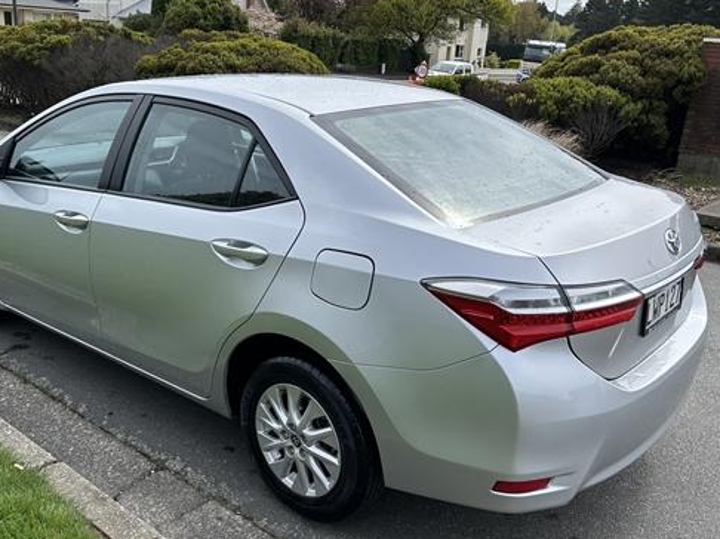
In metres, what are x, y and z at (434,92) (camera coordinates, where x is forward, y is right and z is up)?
(3.79, 0.37, 0.87)

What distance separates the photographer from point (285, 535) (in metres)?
2.87

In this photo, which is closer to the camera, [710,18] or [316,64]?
[316,64]

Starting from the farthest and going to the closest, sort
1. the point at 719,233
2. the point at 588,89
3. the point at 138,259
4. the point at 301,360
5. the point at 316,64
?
1. the point at 316,64
2. the point at 588,89
3. the point at 719,233
4. the point at 138,259
5. the point at 301,360

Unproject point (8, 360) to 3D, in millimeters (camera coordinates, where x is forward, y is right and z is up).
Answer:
(4287, -2051, -530)

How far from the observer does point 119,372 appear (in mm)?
4191

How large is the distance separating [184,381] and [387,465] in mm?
1109

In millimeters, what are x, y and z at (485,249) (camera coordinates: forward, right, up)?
(2388, 390, 62)

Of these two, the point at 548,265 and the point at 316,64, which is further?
the point at 316,64

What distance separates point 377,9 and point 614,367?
52.4 meters

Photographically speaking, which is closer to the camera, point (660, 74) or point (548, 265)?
point (548, 265)

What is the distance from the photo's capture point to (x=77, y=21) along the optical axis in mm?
18055

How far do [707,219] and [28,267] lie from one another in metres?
6.81

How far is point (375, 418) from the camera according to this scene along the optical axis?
8.40 ft

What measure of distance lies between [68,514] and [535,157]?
2.40 m

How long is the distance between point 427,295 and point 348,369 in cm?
40

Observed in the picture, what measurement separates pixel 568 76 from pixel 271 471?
979 cm

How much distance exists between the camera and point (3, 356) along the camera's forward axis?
4.34 metres

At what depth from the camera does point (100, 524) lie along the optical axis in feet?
8.80

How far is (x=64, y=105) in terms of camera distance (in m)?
3.94

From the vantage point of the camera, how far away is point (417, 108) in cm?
338

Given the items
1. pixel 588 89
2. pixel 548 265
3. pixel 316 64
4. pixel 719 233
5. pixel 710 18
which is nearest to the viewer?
pixel 548 265

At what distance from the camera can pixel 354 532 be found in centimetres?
290
